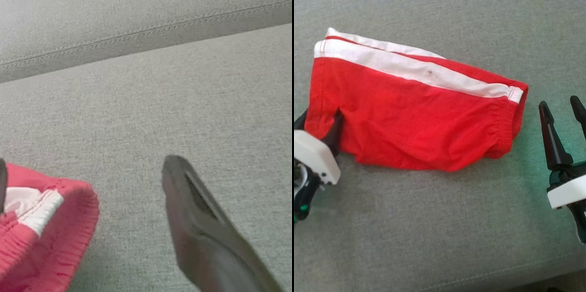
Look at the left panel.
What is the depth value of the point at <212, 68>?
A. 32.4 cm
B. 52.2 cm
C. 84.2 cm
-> A. 32.4 cm
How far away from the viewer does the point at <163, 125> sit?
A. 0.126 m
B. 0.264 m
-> B. 0.264 m
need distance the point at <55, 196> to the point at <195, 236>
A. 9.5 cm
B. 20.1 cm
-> A. 9.5 cm
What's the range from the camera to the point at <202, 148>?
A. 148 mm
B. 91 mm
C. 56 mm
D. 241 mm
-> D. 241 mm
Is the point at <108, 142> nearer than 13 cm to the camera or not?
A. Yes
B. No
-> B. No
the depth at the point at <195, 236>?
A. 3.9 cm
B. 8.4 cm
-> B. 8.4 cm
